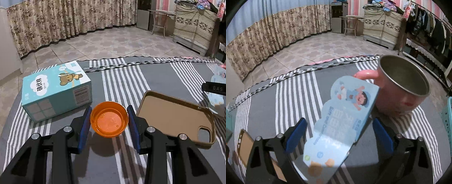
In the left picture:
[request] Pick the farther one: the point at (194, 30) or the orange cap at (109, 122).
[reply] The point at (194, 30) is further.
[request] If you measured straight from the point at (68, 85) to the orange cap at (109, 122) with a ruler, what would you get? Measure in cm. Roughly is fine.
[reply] Somewhere around 8 cm.
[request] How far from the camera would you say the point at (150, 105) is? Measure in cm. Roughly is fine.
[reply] 17 cm, roughly.
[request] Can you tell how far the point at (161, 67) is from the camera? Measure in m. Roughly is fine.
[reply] Somewhere near 0.25 m.
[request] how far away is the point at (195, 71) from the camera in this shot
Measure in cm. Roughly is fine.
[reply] Around 24 cm.
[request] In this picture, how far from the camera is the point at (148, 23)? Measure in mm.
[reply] Estimated at 2129 mm.
